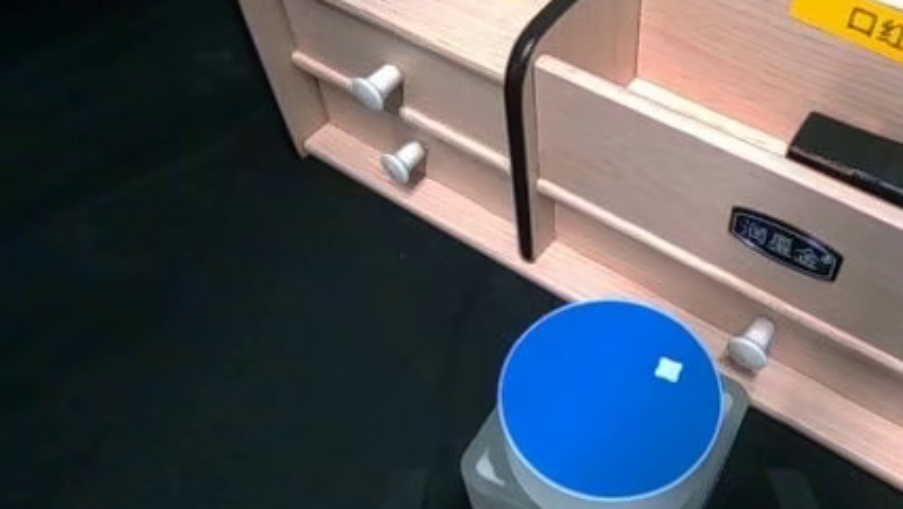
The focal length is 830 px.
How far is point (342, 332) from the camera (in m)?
0.274
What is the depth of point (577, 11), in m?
0.230
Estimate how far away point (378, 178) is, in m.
0.312
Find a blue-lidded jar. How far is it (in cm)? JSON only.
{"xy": [606, 408], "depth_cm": 19.7}
